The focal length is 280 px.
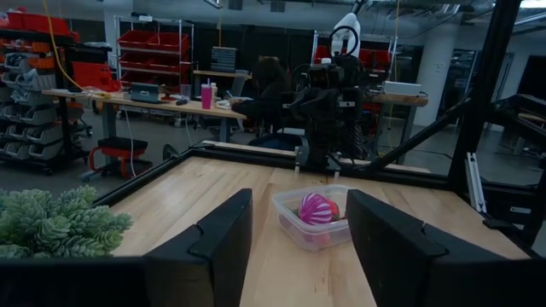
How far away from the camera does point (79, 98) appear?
7.651ft

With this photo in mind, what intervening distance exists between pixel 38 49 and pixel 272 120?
87.31 inches

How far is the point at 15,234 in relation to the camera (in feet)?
0.669

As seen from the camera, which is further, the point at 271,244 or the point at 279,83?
the point at 279,83

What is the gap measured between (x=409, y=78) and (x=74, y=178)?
199.45 inches

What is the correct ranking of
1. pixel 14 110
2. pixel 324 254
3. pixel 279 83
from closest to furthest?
pixel 324 254, pixel 279 83, pixel 14 110

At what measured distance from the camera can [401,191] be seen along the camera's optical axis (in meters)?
0.699

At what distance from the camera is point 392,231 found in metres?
0.071

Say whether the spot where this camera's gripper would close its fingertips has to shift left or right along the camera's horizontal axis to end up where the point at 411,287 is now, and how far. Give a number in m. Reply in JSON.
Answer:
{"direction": "right", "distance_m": 0.022}

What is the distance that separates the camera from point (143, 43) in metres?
2.519

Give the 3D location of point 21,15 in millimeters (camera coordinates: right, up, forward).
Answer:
(-2161, 1199, 2342)

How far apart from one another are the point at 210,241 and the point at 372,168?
29.31 inches

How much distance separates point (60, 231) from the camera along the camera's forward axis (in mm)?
214

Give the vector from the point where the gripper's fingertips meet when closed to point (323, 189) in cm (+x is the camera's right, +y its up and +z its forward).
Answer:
(8.4, -4.6, 42.5)

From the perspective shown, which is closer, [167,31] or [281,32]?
[167,31]

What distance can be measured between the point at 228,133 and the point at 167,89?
0.740 meters

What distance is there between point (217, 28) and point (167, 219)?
4.245 m

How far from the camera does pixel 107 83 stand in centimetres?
266.1

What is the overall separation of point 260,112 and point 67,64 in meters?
2.046

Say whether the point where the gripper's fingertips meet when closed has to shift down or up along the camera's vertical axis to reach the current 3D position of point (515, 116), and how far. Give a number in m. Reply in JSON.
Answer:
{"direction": "up", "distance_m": 0.131}

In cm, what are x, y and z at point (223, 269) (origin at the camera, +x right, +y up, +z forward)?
(-1.3, -2.8, 6.9)

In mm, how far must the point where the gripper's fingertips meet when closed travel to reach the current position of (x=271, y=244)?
342

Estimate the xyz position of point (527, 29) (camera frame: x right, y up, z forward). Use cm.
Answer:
(400.5, 201.0, 434.4)

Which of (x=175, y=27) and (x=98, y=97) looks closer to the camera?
(x=98, y=97)

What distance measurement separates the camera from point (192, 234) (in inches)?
2.73

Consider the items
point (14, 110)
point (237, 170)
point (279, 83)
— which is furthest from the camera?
point (14, 110)

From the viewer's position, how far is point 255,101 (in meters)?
2.097
